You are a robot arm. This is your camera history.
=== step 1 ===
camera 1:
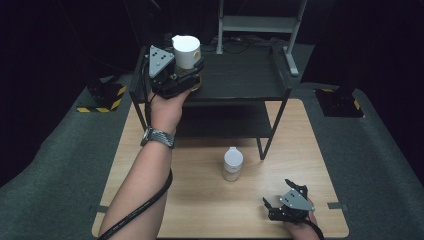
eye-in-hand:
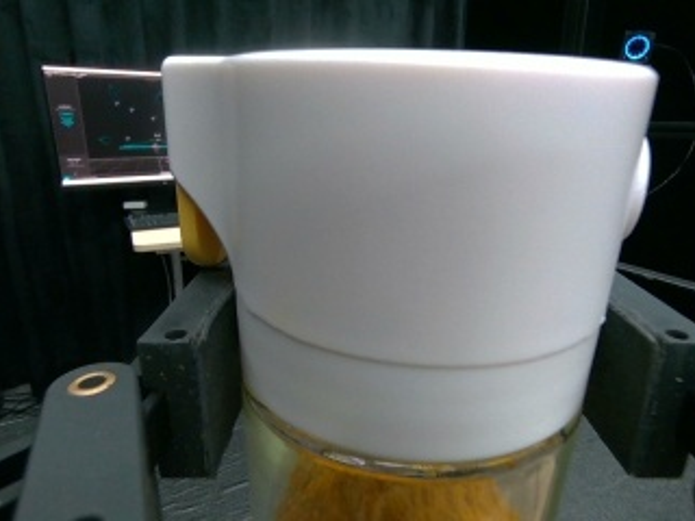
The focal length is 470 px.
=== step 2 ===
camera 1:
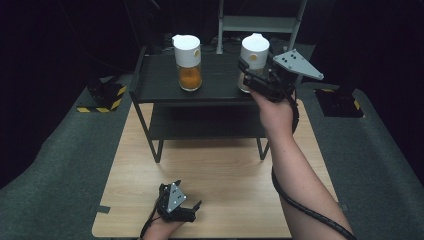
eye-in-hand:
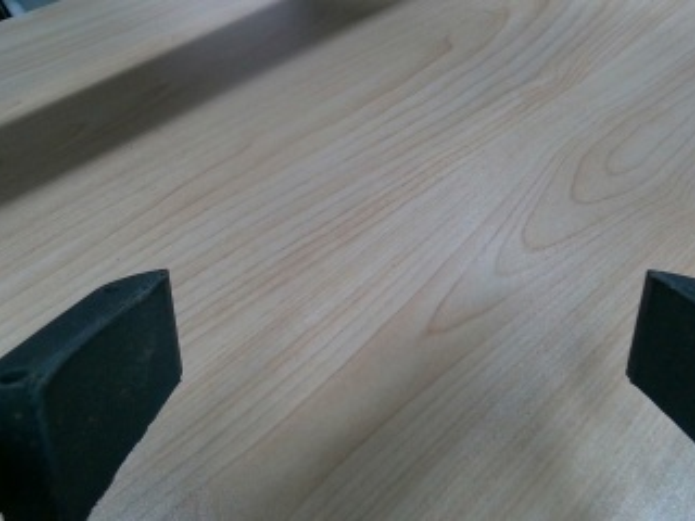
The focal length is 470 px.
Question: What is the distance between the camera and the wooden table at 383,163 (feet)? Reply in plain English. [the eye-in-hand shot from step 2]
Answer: Approximately 0.7 ft.

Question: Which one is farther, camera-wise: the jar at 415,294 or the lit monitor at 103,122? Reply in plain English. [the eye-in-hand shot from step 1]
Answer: I'd go with the lit monitor.

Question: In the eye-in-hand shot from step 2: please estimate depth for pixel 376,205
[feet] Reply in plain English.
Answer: It's 0.6 ft away.

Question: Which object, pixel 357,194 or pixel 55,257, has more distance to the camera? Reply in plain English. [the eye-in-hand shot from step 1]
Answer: Farther: pixel 55,257

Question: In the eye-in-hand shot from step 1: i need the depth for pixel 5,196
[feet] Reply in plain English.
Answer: 5.0 ft.

